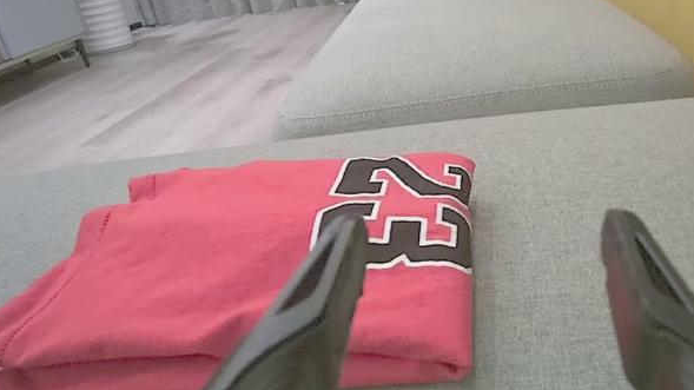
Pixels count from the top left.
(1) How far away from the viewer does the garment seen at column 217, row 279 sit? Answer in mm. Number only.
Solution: 276
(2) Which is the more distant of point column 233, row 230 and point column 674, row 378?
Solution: point column 233, row 230
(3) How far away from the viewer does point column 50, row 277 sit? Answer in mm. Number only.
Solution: 318
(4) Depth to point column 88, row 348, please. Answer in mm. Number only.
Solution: 265
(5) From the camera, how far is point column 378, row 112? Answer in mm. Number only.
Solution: 701
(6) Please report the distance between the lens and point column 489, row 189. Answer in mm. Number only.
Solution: 349
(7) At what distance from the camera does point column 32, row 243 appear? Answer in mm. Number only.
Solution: 425
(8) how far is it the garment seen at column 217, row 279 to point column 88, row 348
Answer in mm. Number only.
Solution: 55
